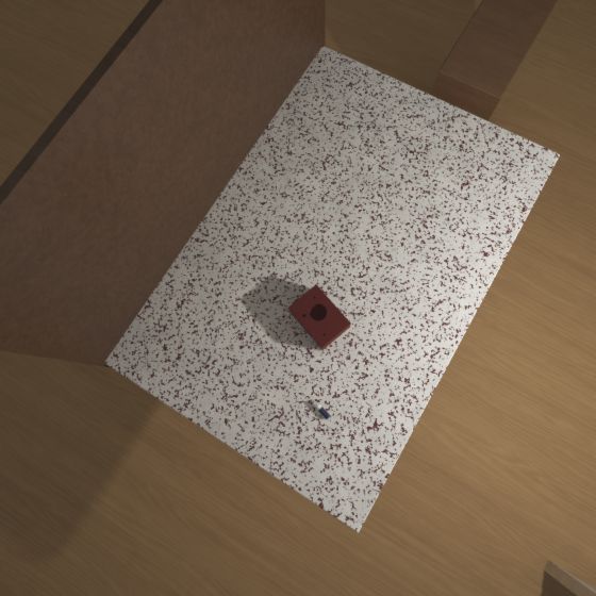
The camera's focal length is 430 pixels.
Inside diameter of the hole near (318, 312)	4.3cm
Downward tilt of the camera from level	76 degrees
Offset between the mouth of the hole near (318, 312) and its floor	2.3cm
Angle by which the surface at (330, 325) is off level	0 degrees
